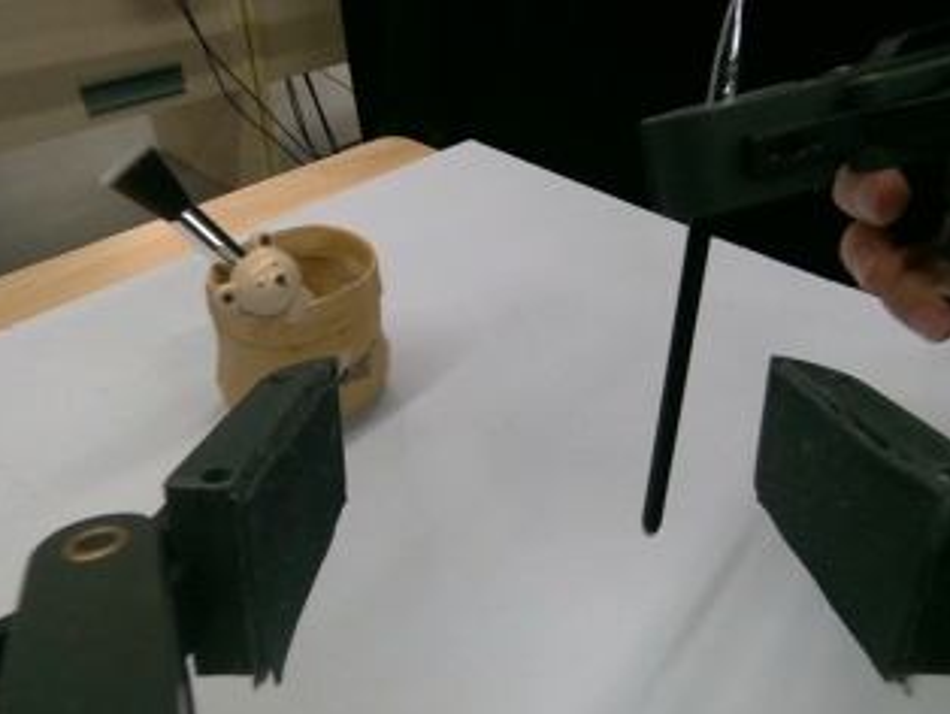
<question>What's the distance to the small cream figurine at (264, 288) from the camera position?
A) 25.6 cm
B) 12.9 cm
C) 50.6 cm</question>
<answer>A</answer>
